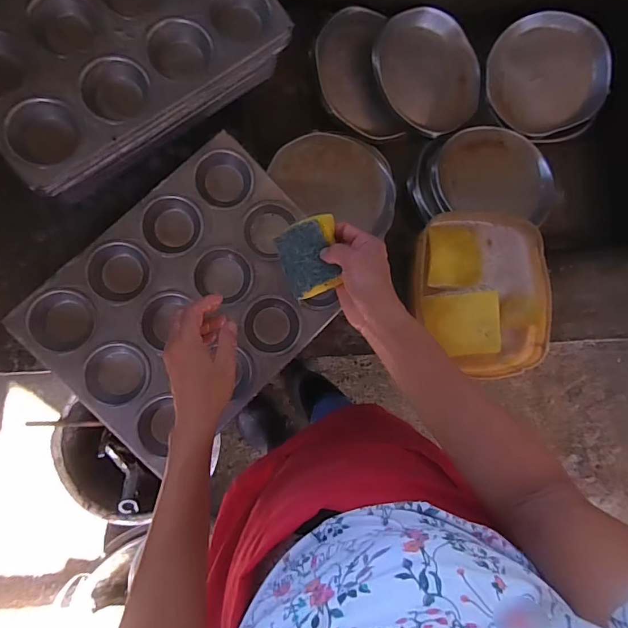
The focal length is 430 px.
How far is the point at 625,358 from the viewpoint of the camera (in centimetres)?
143.5

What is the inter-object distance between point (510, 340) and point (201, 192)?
439 mm

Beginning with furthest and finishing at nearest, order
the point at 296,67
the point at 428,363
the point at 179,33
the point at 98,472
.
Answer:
1. the point at 98,472
2. the point at 296,67
3. the point at 179,33
4. the point at 428,363

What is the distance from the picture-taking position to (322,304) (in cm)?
52.7

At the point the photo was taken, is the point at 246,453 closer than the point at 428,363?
No

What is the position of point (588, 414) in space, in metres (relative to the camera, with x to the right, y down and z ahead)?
(0.935, 0.335, 1.448)

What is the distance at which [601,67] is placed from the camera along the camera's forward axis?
0.680 m

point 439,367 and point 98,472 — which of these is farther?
point 98,472

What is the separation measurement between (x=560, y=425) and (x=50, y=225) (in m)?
1.534

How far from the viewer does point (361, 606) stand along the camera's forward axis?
0.740ft

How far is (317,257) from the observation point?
17.00 inches

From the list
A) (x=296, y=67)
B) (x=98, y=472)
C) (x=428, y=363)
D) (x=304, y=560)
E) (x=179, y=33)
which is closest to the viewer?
(x=304, y=560)

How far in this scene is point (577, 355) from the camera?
141.7 cm

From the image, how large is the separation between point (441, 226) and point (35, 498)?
4.620ft

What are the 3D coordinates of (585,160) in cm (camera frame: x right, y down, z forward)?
(49.4, -28.0, 74.8)

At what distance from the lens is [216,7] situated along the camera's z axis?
1.508 ft

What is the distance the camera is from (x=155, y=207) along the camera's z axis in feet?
1.662

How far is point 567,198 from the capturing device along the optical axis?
80.8 centimetres

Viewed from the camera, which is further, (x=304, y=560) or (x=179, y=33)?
(x=179, y=33)

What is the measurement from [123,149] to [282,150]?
25.2cm

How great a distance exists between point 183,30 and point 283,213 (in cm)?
22.5

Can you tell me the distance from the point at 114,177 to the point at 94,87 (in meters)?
0.113

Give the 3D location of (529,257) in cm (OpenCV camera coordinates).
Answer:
(28.4, -7.6, 55.1)
